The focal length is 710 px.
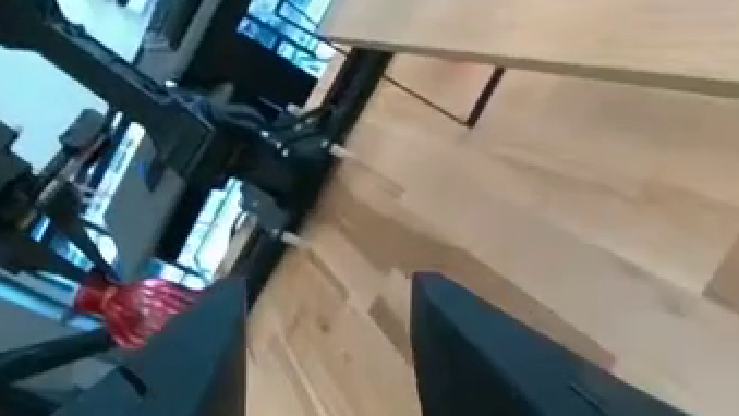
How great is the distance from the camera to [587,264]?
1.335ft

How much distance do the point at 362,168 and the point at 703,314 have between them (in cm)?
40.4

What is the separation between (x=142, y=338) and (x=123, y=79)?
12.58 inches

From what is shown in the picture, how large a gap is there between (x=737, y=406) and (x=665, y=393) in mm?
32

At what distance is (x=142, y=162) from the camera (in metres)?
1.367

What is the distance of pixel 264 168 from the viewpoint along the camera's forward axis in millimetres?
750

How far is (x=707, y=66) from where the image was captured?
0.194 metres

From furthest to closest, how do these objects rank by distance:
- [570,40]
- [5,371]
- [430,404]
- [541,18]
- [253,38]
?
[253,38], [5,371], [541,18], [570,40], [430,404]

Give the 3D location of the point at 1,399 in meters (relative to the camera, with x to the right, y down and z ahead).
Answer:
(-0.397, 0.208, 0.718)

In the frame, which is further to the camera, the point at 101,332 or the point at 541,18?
the point at 101,332

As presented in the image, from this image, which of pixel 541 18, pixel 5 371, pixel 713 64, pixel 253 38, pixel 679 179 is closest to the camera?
pixel 713 64

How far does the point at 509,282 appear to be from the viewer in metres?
0.454

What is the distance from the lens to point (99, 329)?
0.744 metres

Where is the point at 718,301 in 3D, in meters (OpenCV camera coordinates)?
(0.150, 0.041, 0.335)

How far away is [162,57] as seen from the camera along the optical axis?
1.181 metres

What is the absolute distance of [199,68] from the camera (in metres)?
1.084

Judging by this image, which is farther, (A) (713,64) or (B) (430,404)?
(A) (713,64)

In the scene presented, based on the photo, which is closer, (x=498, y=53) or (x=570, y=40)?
(x=570, y=40)

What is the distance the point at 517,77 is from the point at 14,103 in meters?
2.853

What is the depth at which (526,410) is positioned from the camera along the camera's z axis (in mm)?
71

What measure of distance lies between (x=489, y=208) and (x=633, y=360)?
16.8 centimetres

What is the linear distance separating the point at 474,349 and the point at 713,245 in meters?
0.304

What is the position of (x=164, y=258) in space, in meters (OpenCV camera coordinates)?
(-0.335, 0.082, 1.119)
